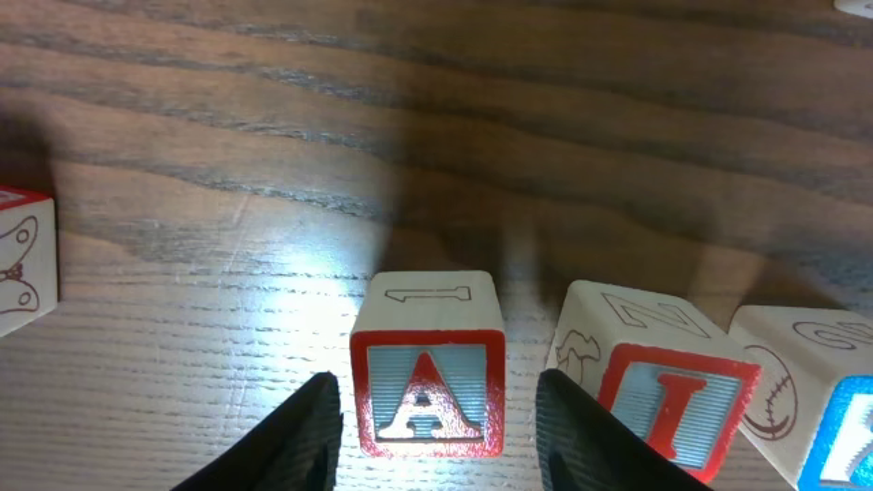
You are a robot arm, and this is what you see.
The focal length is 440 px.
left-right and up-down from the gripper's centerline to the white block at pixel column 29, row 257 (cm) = 9 to the left and 3 up
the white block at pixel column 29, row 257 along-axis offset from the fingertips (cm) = 2
